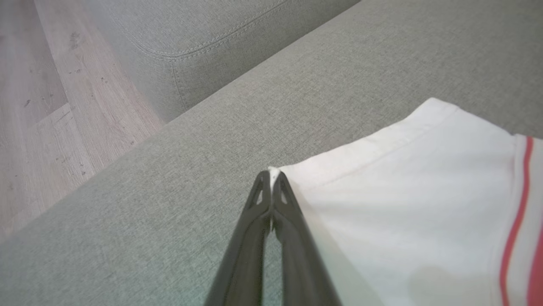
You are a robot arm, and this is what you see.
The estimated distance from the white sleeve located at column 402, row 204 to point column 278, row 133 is 0.087 m.
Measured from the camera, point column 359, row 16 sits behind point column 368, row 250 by 0.095 m.
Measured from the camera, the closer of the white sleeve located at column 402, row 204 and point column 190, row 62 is the white sleeve located at column 402, row 204.
